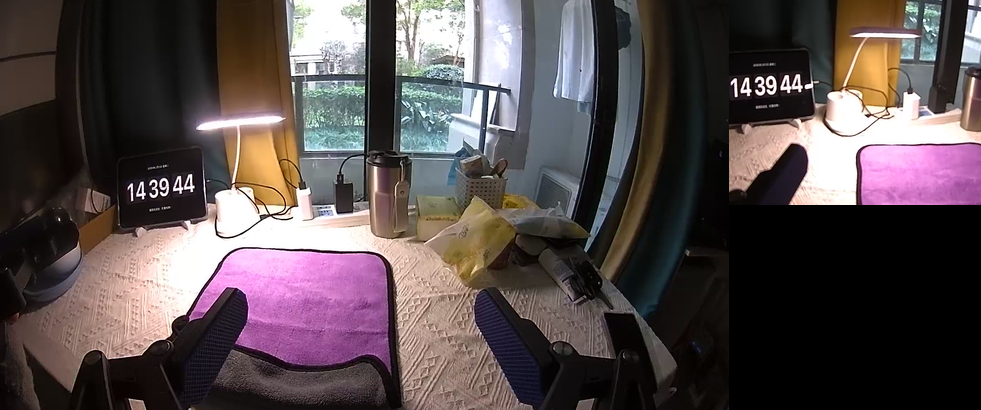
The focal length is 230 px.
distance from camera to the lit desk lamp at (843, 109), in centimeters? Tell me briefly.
Maybe 58.2 cm.
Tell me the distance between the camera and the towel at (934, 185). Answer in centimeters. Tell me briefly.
Approximately 38.4 cm.
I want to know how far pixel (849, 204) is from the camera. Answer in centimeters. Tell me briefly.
About 35.7 cm from the camera.
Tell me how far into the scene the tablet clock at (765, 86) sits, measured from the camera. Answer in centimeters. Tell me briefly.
About 56.3 cm from the camera.
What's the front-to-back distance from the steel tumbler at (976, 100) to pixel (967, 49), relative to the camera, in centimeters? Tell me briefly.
Depth difference is 189.0 cm.
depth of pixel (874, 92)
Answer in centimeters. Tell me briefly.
63.2 cm, roughly.
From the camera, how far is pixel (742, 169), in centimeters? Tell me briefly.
Its depth is about 40.6 cm.
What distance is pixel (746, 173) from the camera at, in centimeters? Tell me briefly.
39.9 cm or so.
